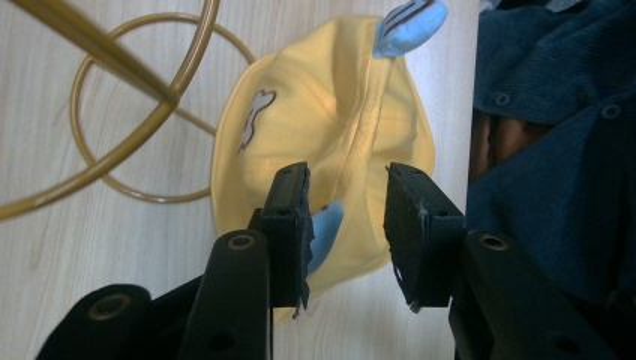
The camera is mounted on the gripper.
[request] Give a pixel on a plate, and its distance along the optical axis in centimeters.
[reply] I can't see the plate here.
